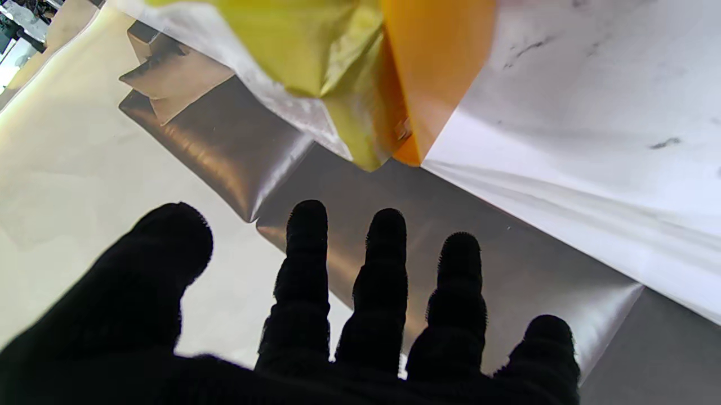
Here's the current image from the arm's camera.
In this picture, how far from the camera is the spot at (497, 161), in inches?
9.5 inches

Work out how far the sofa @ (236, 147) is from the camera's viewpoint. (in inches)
18.0 inches

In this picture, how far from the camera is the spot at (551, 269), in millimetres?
306 millimetres

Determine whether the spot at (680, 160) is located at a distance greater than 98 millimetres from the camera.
Yes

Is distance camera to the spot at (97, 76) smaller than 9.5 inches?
No

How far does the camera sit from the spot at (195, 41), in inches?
19.5 inches

